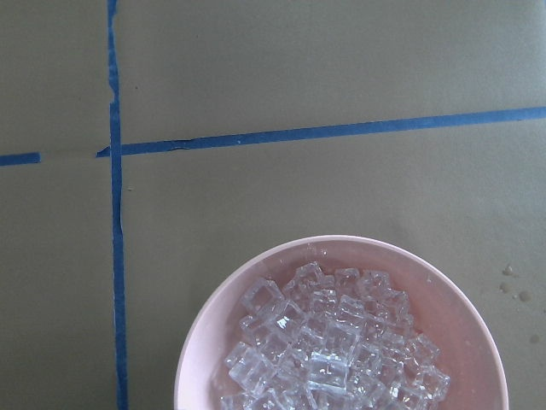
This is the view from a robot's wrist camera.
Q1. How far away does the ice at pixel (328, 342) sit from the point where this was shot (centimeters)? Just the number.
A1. 29.8

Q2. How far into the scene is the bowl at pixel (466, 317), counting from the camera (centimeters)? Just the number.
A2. 24.9

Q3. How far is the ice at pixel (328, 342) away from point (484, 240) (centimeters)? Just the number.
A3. 16.5

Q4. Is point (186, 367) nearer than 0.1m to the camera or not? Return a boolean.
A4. false

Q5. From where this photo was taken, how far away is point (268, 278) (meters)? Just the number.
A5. 0.302

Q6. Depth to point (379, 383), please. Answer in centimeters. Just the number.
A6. 29.4

